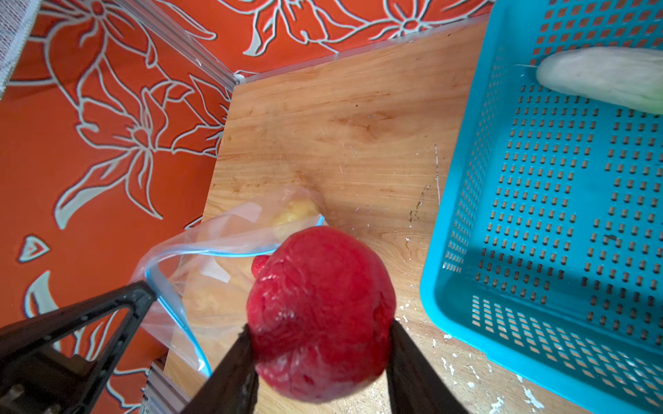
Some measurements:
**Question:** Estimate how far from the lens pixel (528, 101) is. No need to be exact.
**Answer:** ~0.31 metres

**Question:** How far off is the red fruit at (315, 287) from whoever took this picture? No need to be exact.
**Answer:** ~0.08 metres

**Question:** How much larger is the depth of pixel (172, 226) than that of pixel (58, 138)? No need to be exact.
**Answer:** ~0.18 metres

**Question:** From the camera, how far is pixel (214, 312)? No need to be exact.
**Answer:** ~0.51 metres

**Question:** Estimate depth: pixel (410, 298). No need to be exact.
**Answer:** ~0.33 metres

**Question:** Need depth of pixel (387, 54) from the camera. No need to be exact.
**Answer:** ~0.44 metres

